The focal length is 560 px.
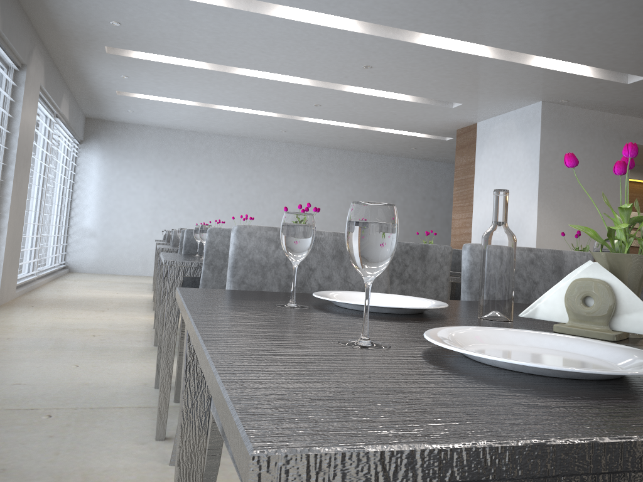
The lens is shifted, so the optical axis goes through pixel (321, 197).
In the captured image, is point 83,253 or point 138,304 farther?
point 83,253

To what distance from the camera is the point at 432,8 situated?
159 inches

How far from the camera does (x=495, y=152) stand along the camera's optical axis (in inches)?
274

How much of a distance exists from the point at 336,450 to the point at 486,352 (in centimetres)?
32

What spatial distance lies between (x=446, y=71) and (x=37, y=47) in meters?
3.91

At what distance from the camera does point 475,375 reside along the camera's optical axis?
44cm

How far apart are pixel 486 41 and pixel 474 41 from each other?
4.0 inches

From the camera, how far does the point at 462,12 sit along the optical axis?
4.08m

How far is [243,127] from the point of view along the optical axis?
8852 millimetres

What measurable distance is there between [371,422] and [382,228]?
0.24 meters

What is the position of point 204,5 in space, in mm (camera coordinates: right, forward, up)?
(-907, 4299, 1483)

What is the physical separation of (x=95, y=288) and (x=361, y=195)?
5159mm

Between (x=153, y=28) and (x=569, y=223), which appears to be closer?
(x=153, y=28)

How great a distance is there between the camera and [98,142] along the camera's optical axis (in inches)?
357

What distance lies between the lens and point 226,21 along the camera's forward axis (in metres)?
4.58

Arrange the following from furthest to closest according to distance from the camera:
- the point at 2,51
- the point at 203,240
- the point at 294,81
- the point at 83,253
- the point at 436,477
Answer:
the point at 83,253 → the point at 294,81 → the point at 2,51 → the point at 203,240 → the point at 436,477

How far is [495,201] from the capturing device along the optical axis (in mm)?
857

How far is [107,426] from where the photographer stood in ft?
6.76

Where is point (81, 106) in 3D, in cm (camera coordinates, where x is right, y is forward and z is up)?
(-355, 820, 134)

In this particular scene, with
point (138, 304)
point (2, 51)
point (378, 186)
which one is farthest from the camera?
point (378, 186)

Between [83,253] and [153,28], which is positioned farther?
[83,253]

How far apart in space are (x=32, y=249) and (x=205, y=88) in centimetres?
267

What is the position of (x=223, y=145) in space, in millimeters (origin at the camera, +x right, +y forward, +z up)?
(-1710, 9661, 895)
